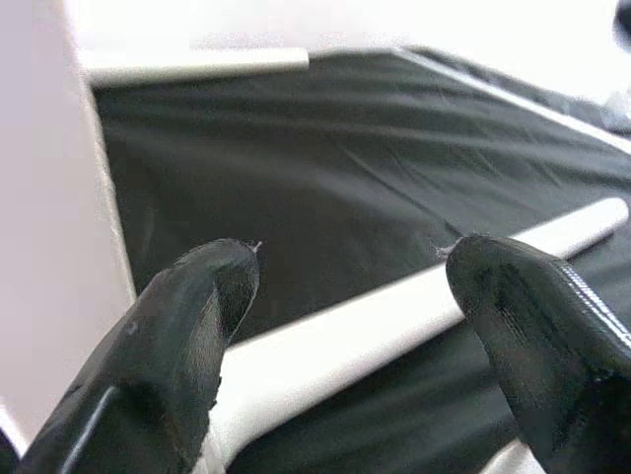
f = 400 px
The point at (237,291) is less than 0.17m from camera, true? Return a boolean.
True
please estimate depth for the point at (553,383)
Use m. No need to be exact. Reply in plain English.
About 0.06m from the camera.
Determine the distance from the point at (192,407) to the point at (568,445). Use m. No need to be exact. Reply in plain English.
It's about 0.06m.
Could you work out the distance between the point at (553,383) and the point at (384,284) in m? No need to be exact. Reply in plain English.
Roughly 0.22m.
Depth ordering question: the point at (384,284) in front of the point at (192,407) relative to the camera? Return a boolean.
False
